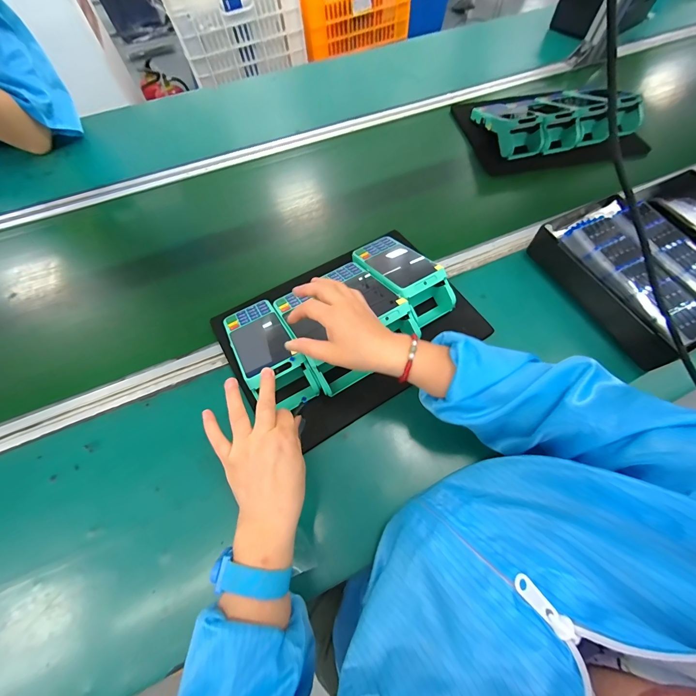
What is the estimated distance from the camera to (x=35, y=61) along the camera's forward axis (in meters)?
0.654

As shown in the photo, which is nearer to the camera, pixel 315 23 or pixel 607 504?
pixel 607 504

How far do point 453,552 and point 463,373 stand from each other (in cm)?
15.2

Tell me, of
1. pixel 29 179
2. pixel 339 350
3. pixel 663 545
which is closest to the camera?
pixel 663 545

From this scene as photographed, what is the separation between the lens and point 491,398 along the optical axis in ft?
1.046

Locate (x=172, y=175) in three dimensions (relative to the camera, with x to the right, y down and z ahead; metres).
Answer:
(-0.369, -0.363, 0.659)

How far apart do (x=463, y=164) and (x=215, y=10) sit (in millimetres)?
1121

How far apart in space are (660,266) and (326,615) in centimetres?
65.9

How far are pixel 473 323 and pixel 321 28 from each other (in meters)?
1.465

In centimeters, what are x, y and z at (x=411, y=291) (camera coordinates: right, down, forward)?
(8.5, -7.6, 41.9)

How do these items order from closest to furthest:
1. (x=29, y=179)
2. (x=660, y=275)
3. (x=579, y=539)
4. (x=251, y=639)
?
(x=579, y=539)
(x=251, y=639)
(x=660, y=275)
(x=29, y=179)

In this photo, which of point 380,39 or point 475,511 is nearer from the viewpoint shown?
point 475,511

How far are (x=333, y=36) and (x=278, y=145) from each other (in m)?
1.099

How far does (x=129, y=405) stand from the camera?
0.423 metres

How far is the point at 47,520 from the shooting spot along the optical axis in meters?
0.370

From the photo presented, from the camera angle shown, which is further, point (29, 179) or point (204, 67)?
point (204, 67)

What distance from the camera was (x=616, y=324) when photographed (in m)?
0.441

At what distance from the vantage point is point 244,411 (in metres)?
0.331

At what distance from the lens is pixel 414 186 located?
722 millimetres

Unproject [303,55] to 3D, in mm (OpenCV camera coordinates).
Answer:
(-173, -1140, 1224)

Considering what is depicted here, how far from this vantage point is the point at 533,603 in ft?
0.580

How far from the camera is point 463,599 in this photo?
20.3 centimetres

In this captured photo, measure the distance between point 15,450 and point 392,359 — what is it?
1.598ft
